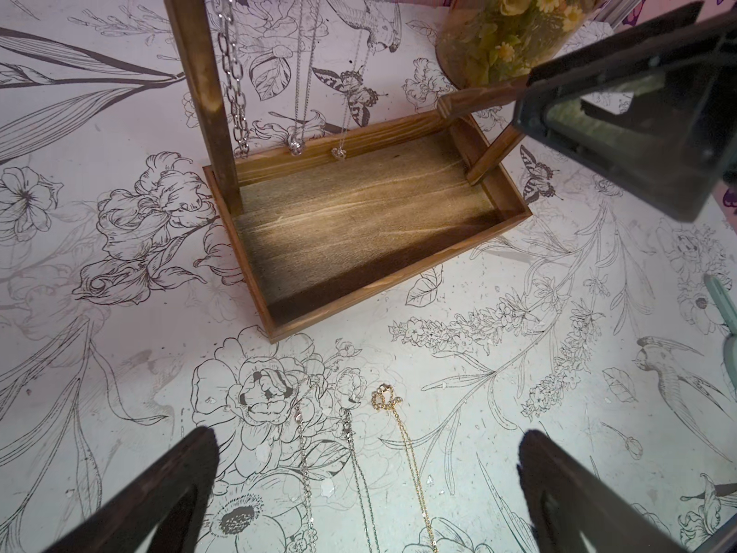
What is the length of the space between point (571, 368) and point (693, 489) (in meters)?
0.173

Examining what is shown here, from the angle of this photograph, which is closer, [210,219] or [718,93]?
[718,93]

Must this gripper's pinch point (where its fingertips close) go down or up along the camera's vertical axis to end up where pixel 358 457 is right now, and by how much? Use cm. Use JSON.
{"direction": "down", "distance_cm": 9.2}

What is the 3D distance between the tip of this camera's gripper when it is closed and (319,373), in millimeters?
184

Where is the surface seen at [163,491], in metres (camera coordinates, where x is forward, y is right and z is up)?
(0.073, -0.048, -0.047)

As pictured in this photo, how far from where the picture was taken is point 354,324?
0.961 ft

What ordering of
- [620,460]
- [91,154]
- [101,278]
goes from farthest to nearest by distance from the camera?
[620,460]
[91,154]
[101,278]

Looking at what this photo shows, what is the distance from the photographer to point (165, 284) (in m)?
0.261

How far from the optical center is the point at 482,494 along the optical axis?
0.278 meters

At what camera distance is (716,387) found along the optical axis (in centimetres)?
38.7

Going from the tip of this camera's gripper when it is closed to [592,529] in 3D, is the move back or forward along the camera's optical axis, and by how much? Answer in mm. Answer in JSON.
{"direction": "back", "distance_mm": 30}

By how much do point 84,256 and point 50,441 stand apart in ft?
0.417

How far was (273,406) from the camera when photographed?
0.838 feet

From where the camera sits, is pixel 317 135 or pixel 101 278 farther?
pixel 317 135

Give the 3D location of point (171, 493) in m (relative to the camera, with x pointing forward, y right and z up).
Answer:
(0.075, -0.047, -0.049)

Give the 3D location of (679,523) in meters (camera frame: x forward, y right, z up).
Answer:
(0.319, 0.318, -0.235)

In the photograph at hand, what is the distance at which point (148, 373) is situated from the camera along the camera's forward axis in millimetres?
240

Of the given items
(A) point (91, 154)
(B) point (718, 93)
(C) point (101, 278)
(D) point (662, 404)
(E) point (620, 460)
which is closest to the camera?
(B) point (718, 93)

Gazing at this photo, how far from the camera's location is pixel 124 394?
23.2 centimetres

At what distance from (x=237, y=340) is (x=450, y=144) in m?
0.324

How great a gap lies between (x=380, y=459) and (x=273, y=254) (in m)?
0.193

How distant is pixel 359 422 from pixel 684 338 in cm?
43.8

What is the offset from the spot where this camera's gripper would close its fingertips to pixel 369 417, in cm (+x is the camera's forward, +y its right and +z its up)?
(17.6, 0.0, -6.6)

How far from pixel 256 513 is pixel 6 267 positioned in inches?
10.15

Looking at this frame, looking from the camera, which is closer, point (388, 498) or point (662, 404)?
point (388, 498)

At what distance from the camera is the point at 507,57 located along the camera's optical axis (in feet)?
1.226

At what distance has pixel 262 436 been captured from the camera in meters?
0.247
